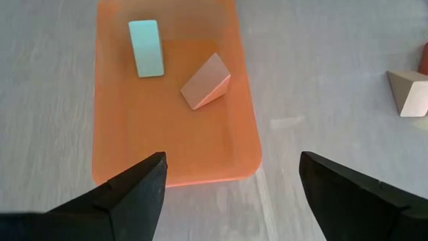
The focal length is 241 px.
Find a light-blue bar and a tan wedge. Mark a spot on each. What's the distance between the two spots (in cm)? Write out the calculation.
Light-blue bar: at (146, 47), depth ≈ 25.1 cm
Tan wedge: at (206, 83), depth ≈ 24.5 cm
Difference across the image ≈ 7.4 cm
Depth difference = 25.1 - 24.5 = 0.6 cm
Distance = √(difference across the image² + depth difference²) = √(7.4² + 0.6²) = 7.4 cm
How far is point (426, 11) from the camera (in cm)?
31.6
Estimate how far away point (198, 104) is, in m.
0.254
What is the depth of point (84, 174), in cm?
23.8
